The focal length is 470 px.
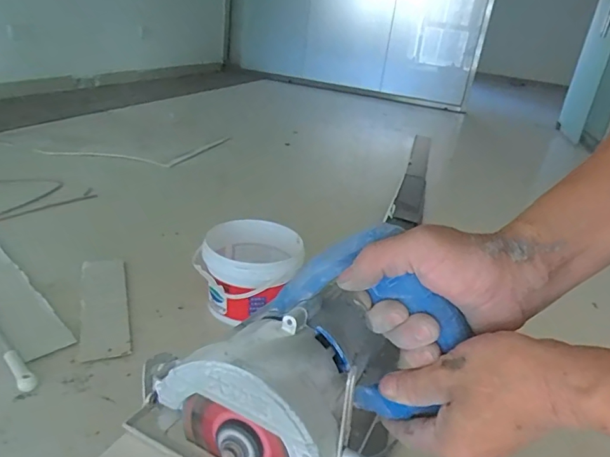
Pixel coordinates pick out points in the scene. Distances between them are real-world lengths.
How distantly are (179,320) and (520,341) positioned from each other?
905 mm

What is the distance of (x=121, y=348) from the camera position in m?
0.94

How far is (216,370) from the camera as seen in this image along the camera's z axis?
29.0cm

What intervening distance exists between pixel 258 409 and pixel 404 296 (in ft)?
0.38

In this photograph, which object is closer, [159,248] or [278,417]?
[278,417]

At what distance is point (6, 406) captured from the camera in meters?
0.80

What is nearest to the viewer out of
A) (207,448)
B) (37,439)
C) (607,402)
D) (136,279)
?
(607,402)

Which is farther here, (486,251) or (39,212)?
(39,212)

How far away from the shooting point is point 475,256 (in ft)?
0.92

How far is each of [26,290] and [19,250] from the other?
0.616 feet

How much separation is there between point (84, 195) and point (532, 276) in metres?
1.58

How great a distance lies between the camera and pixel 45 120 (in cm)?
239.3

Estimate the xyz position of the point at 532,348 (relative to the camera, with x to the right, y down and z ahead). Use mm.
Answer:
(126, 67, 258)

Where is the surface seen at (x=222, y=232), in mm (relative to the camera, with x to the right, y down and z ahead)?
(-198, 10, 1130)

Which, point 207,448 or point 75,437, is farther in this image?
point 75,437

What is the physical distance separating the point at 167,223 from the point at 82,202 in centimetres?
28.5

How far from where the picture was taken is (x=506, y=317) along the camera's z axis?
0.30 meters

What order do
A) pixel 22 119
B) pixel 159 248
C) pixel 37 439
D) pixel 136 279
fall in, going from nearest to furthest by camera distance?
1. pixel 37 439
2. pixel 136 279
3. pixel 159 248
4. pixel 22 119

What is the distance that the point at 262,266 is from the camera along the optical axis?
982mm

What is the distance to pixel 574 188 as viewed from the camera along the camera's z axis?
30.3 centimetres

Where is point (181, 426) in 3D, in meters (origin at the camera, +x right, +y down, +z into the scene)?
(-0.090, 0.145, 0.343)

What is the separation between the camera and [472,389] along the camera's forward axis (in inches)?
10.47

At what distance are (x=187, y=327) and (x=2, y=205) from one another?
31.90 inches
